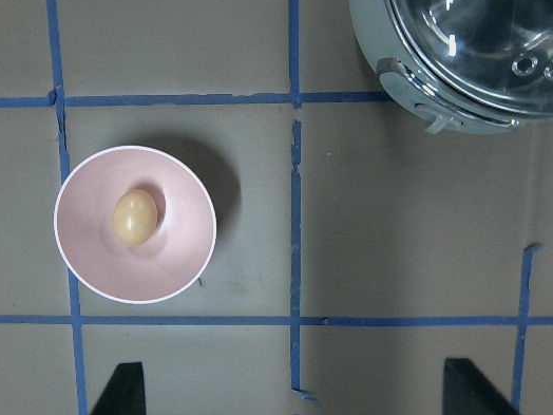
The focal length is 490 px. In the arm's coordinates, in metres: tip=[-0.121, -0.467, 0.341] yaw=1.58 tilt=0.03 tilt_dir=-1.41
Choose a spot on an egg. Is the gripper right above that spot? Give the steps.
Egg: at (135, 214)
Where the gripper would land: (277, 213)
Gap right in the picture ≈ -0.137 m
Gap up in the picture ≈ 0.007 m
Picture right, in the arm's axes = (cos(yaw), sin(yaw)) = (cos(1.58), sin(1.58)) = (-0.009, 1.000)
Picture up, in the arm's axes = (-sin(yaw), cos(yaw)) = (-1.000, -0.009)
Move = gap right × picture right + gap up × picture up = -0.137 × (-0.009, 1.000) + 0.007 × (-1.000, -0.009) = (-0.006, -0.137) m
New position = tip + move = (-0.121, -0.467) + (-0.006, -0.137) = (-0.127, -0.604) m
Length of the move = √((-0.006)² + (-0.137)²) = 0.137 m
Lined up (within 0.02 m)? 0.137 ≥ 0.02, so no
